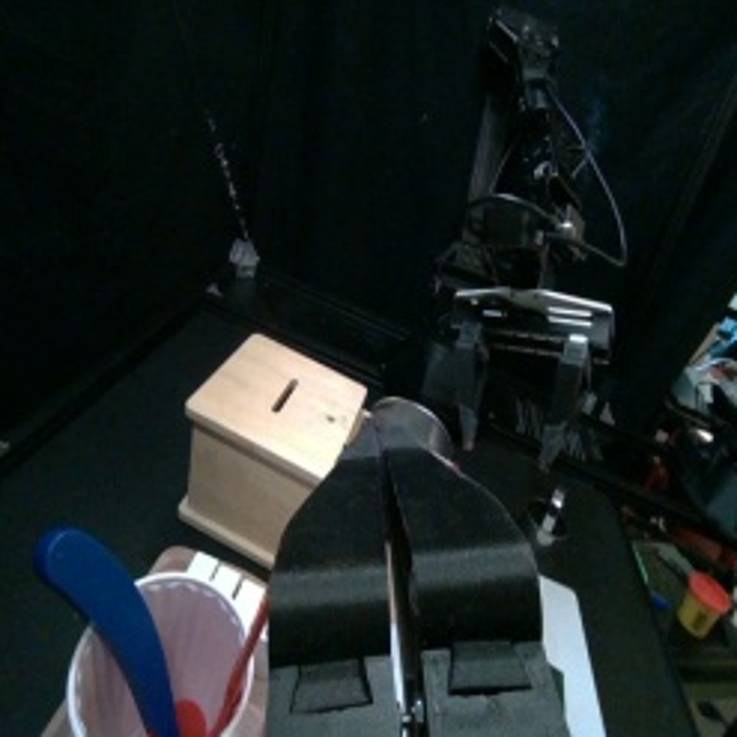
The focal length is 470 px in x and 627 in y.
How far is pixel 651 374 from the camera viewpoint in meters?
0.992

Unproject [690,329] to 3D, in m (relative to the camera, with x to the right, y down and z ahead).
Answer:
(0.647, -0.058, 0.936)

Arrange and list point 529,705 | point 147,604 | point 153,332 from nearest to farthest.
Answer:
point 529,705
point 147,604
point 153,332

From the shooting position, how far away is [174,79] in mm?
638

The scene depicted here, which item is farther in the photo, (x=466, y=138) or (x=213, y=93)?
(x=466, y=138)

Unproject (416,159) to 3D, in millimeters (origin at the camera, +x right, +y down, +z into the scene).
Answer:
(97, -317, 940)

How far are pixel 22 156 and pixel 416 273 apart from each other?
0.716 meters

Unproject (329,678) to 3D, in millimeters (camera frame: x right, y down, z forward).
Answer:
(-6, 36, 71)

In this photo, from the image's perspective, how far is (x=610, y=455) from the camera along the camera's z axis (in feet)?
2.990

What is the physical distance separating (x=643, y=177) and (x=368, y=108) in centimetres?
54.6

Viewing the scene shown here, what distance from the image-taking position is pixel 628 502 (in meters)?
0.767

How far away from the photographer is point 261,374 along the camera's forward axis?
1.684ft

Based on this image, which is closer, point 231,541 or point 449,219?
point 231,541

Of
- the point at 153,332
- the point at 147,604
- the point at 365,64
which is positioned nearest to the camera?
the point at 147,604

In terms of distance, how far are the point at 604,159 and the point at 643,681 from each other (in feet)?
2.290

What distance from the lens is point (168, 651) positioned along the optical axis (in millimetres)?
316

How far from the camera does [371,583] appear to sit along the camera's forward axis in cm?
7.3

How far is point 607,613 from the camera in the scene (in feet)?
1.883

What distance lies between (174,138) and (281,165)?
332mm

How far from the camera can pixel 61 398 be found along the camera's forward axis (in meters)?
0.535

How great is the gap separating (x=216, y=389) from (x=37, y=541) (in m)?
0.191

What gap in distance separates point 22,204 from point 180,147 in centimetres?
27.8
